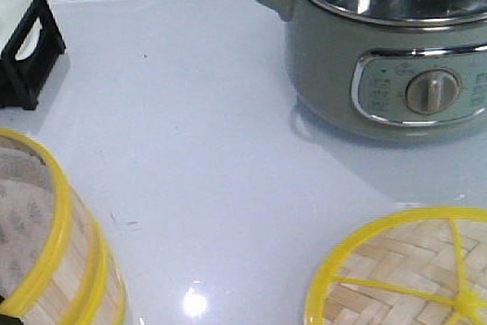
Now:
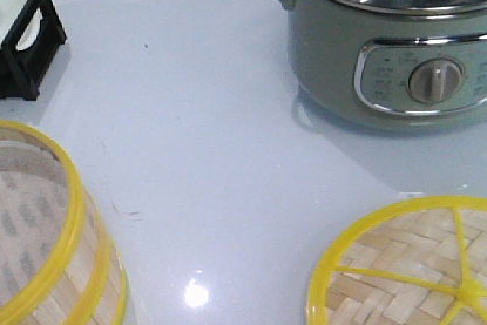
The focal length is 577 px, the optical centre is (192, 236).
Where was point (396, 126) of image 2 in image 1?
[393, 136]
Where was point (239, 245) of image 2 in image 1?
[237, 255]
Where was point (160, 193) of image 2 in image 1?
[157, 202]
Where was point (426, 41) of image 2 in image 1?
[423, 52]
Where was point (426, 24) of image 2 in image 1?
[423, 35]
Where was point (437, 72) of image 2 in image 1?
[433, 83]
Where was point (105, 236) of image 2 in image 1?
[101, 246]
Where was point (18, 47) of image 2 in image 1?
[17, 57]
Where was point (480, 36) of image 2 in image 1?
[476, 48]
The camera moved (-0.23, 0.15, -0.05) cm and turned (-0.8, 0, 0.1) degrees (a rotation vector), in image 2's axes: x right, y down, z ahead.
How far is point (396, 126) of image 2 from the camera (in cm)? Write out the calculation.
Same point in image 1: (393, 136)
Lens distortion: small
Without the rotation = (393, 136) rotated by (0.8, 0, -0.1) degrees = (393, 127)
Shift in x = 393 - 396 = -3 px, too small to triangulate
Depth ≈ 52.9 cm
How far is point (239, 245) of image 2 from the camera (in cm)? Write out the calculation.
Same point in image 1: (237, 255)
Lens distortion: small
Without the rotation = (237, 255) rotated by (0.8, 0, -0.1) degrees = (237, 247)
Shift in x = 237 - 239 = -2 px, too small to triangulate
Depth ≈ 51.8 cm
